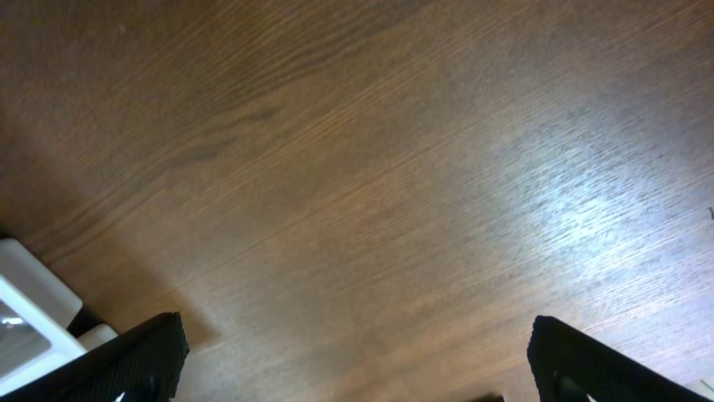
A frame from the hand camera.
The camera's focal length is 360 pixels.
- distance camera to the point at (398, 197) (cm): 26
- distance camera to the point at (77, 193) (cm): 28
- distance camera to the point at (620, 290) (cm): 28
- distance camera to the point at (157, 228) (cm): 28
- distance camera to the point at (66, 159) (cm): 27
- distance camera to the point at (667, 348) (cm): 30
